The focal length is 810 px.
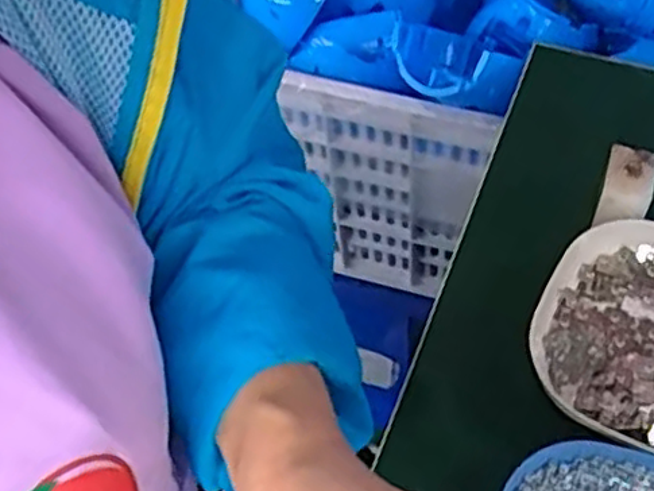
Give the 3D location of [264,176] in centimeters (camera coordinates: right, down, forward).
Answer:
(-2.9, -3.4, 39.9)

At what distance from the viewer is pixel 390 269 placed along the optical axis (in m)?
0.911

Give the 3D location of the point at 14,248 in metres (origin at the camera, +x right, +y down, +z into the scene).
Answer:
(-0.089, 0.001, 0.242)

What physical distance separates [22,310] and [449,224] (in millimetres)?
603

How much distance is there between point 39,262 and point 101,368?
4.3cm

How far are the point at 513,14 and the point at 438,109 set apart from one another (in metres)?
0.141

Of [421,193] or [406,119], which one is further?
[421,193]

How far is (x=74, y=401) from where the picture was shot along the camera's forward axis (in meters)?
0.260

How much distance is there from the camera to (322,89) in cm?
69.9

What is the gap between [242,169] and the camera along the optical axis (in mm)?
394

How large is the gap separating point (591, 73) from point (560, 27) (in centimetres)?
13.8

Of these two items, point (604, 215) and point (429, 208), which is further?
point (429, 208)

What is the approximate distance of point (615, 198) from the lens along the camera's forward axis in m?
0.484

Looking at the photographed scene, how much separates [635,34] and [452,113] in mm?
218

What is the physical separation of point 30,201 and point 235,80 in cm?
16.5

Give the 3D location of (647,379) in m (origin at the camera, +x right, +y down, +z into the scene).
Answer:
(0.184, 0.077, 0.447)

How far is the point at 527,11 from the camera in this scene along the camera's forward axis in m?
0.721

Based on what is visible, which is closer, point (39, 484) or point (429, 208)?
point (39, 484)

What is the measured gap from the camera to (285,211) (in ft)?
1.309

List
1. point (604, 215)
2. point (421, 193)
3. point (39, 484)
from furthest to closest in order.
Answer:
point (421, 193) → point (604, 215) → point (39, 484)

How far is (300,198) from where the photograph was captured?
1.333 ft

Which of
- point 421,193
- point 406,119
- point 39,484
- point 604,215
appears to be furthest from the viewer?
point 421,193

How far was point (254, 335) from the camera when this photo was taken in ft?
1.068
